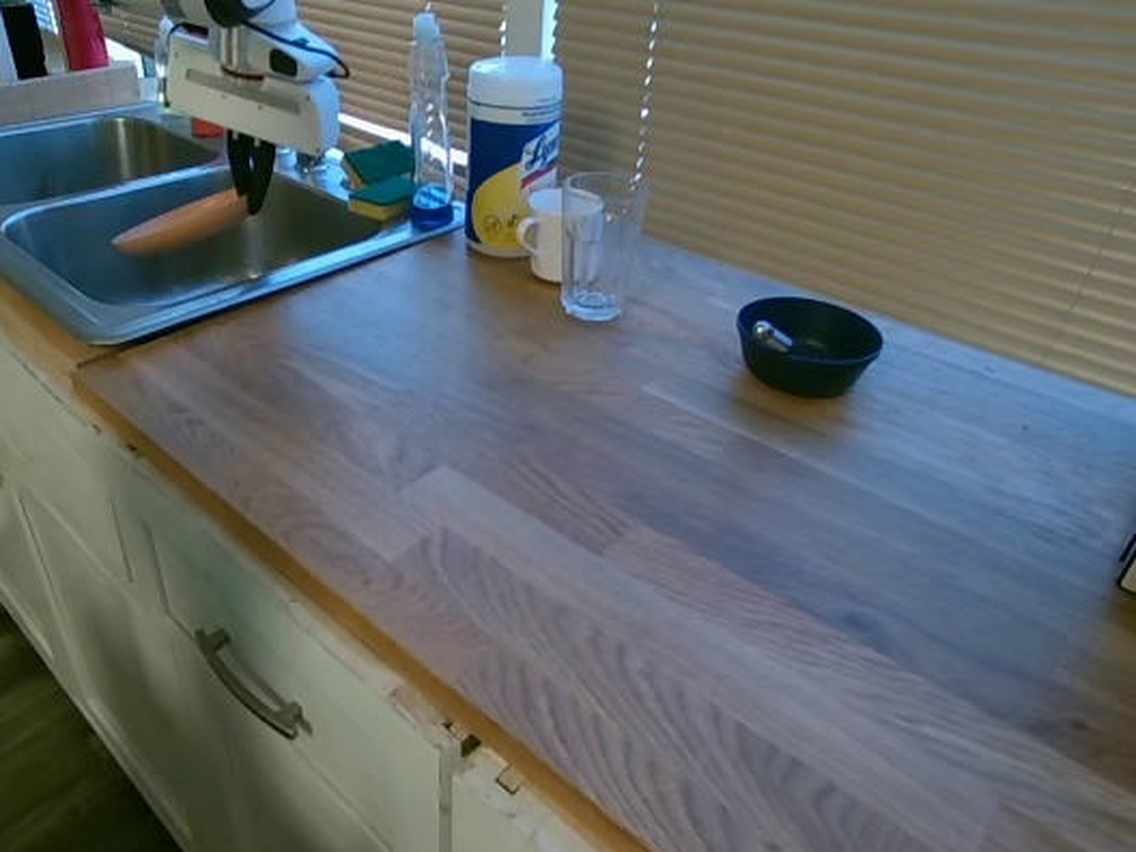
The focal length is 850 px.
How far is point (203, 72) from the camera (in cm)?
89.4
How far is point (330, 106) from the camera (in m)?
0.863
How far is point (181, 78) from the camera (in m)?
0.906
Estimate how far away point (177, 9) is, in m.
0.739
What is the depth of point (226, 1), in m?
0.723
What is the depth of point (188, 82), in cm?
90.6
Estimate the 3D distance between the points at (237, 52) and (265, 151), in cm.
11.5
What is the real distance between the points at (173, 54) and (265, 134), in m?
0.129
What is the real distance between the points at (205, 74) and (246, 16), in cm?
16.7
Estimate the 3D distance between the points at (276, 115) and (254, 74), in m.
0.044
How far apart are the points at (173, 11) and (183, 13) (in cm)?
1.1
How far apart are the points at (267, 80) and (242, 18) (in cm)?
10.5
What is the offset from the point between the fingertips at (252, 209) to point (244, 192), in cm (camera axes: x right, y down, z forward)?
-0.5, -1.5, -2.1
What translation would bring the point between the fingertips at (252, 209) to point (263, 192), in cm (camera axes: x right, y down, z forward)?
1.5, -1.7, -1.4
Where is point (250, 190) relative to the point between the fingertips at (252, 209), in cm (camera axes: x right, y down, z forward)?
0.4, -1.6, -2.6
